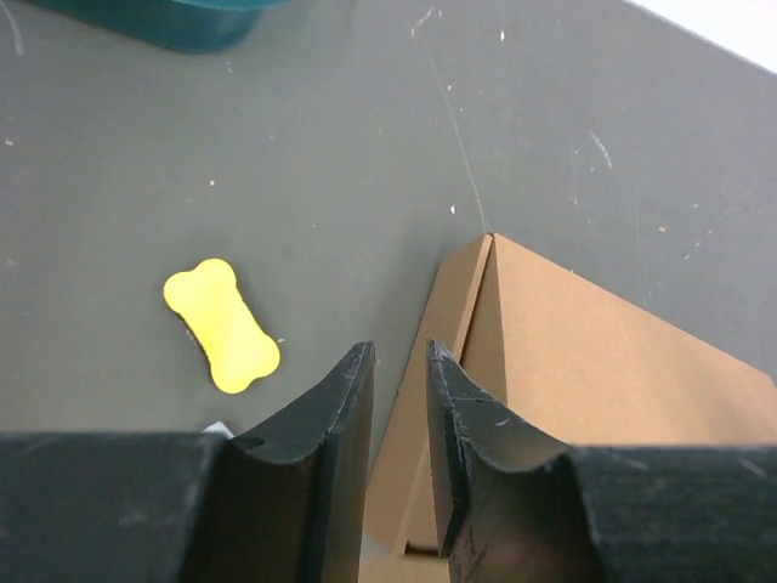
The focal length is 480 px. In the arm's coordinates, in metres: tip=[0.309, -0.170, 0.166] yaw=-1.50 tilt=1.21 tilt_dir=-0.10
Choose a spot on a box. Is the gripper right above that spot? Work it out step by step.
Box: at (589, 367)
Going straight down, the gripper lands at: (299, 393)
Gap right in the image ≈ 0.126 m
Gap up in the image ≈ 0.009 m
Image right, in the arm's axes = (cos(yaw), sin(yaw)) = (cos(-1.50), sin(-1.50)) = (0.071, -0.997)
Image up, in the arm's axes = (-sin(yaw), cos(yaw)) = (0.997, 0.071)
Move = gap right × image right + gap up × image up = 0.126 × (0.071, -0.997) + 0.009 × (0.997, 0.071) = (0.018, -0.125) m
New position = tip + move = (0.309, -0.170) + (0.018, -0.125) = (0.327, -0.295) m
Distance to move = √(0.018² + (-0.125)²) = 0.126 m
Lined up (within 0.02 m)? 0.126 ≥ 0.02, so no
